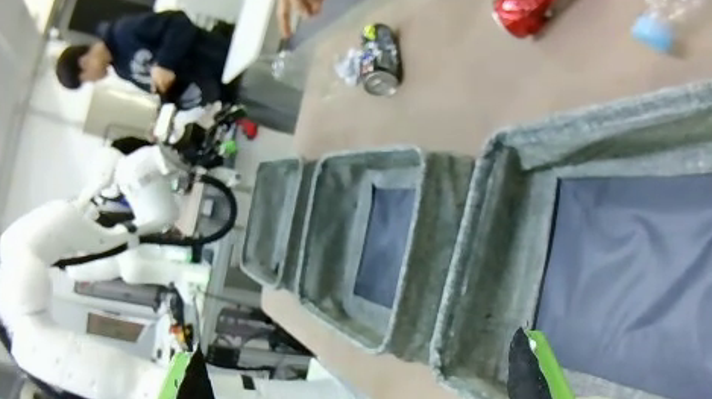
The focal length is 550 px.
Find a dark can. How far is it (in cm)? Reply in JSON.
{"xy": [380, 65], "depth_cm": 79.5}
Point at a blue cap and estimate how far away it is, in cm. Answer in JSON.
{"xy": [650, 29], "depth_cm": 34.9}
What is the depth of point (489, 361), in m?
0.47
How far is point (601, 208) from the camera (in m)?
0.41
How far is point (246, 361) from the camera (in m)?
2.50
